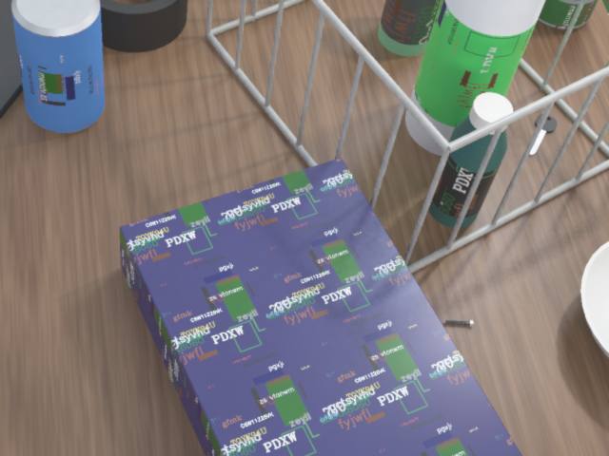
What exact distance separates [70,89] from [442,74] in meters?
0.298

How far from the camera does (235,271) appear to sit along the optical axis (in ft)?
2.513

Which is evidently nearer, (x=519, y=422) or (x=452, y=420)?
(x=452, y=420)

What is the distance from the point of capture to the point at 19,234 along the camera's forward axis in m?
0.828

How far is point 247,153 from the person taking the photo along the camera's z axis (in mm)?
901

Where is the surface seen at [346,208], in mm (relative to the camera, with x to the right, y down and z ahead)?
(32, -15, 810)

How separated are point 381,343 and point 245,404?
10.7 centimetres

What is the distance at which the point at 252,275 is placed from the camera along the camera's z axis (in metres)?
0.766

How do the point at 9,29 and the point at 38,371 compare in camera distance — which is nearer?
the point at 38,371

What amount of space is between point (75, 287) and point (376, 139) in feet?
0.962

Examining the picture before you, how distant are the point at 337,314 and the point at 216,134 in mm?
231

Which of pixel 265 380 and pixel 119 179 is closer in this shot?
pixel 265 380

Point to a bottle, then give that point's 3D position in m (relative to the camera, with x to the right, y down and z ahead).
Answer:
[470,162], at (0.127, -0.050, 0.813)

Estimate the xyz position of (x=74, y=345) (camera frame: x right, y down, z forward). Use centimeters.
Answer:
(-16.9, 8.7, 78.0)

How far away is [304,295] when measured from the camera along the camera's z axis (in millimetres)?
761

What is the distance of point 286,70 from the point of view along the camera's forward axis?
37.79 inches

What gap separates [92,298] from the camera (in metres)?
0.804

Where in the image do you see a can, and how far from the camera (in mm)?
(61, 62), 814 mm

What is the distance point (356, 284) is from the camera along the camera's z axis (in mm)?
772
